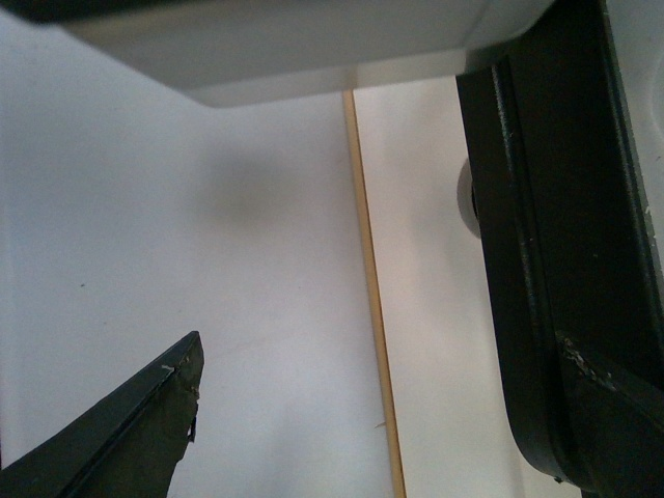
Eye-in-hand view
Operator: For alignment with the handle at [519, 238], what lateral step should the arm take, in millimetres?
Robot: To be in line with the handle at [519, 238], the fingertips should slide 35 mm right.
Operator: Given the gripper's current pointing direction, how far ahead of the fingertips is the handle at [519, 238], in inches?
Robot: Along where the gripper points, the separation between its tips and the handle at [519, 238] is 0.3 in.
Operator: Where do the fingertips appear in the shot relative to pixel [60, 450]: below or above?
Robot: In the shot, the fingertips are above pixel [60, 450].
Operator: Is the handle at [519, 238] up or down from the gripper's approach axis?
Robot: For pointing at the handle at [519, 238], the required vertical shift in the tool frame is up.
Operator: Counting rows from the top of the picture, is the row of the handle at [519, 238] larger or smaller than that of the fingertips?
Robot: The row number is smaller for the handle at [519, 238].
